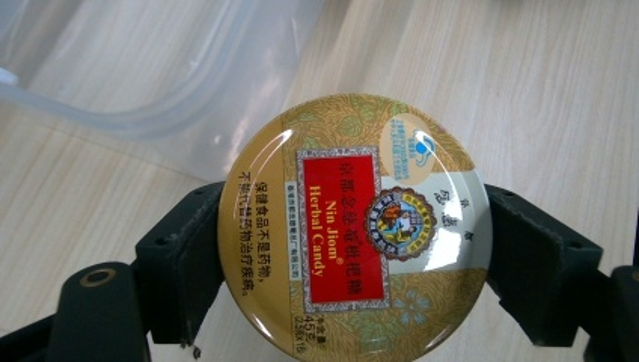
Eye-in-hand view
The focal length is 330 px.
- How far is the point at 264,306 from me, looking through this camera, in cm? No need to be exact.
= 8
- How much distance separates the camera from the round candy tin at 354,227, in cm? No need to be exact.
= 8
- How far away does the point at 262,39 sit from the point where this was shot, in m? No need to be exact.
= 0.23
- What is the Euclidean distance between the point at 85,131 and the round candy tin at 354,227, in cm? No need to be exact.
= 22
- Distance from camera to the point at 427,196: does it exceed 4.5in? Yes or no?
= No.
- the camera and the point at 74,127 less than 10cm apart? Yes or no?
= No.
